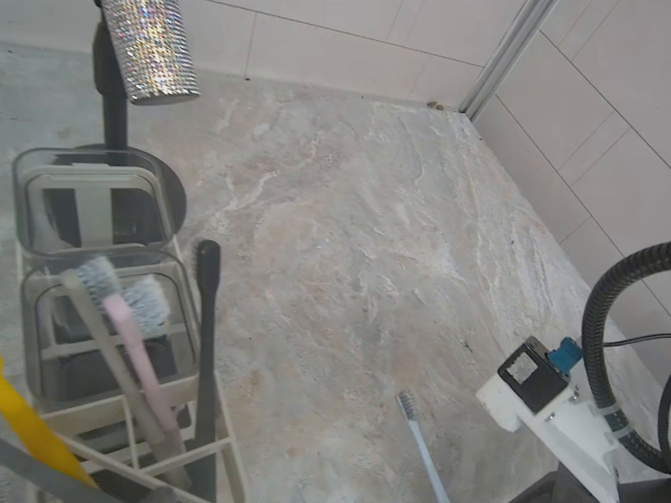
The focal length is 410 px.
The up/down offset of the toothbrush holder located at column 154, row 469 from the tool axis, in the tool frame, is 64 mm down.
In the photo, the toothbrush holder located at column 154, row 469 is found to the left of the gripper.
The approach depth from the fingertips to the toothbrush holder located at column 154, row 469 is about 58 mm.
